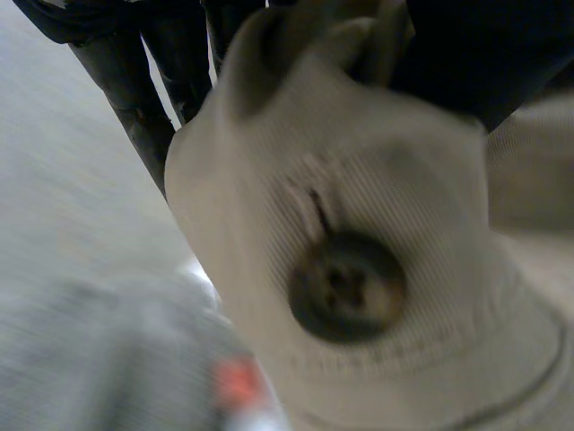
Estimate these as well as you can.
Input: Ranking pixel [239, 407] and pixel [175, 259] by distance from the camera, which comes out farther? Tell me briefly.
Output: Pixel [175, 259] is the farther one.
Input: distance from camera to pixel [40, 57]? Tell me briefly.
Output: Maybe 19.0 in.
Input: Checking: how far is pixel [30, 71] from my camera right now? Tell me briefly.
Output: Somewhere near 18.9 in.
Input: Estimate the true distance between pixel [30, 71] and pixel [40, 57]. Tell me briefly.
Output: Around 1.0 in.
Input: What distance separates pixel [108, 118] from the camera? Tell me briefly.
Output: I'd estimate 20.8 in.
